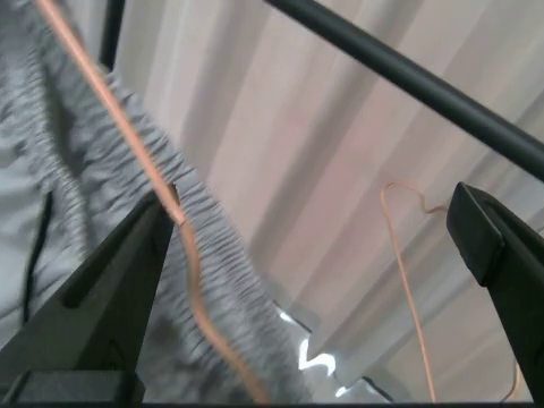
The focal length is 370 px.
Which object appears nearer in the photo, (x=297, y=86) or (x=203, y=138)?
(x=297, y=86)

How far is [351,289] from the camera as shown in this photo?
1251 mm

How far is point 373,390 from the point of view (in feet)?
4.401

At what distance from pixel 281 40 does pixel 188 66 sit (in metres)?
0.396

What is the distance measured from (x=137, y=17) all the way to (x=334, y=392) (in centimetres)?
154.1

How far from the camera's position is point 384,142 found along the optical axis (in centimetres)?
103.7

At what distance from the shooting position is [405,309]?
110.5 centimetres

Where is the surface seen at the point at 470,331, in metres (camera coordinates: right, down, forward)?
(0.596, 0.382, 1.073)

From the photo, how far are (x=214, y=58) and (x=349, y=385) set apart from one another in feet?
4.031

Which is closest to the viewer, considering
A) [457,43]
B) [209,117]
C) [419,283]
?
[457,43]

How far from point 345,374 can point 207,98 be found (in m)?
1.093

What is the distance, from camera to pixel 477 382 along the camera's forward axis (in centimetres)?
112.1

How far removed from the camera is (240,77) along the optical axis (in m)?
1.246

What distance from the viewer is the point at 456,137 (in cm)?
92.8

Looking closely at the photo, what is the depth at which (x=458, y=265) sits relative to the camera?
3.173 ft

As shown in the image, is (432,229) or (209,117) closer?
(432,229)

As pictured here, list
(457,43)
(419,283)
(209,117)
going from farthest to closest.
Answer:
(209,117) > (419,283) > (457,43)

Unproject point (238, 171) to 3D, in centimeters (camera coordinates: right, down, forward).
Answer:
(-12.3, -11.8, 137.2)

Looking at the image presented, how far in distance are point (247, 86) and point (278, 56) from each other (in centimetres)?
15.6

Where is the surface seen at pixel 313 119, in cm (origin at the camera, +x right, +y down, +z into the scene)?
(12.6, -25.7, 112.2)

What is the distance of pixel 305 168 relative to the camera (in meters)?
1.181

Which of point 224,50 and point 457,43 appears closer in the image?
point 457,43

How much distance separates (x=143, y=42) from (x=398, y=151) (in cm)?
102.6
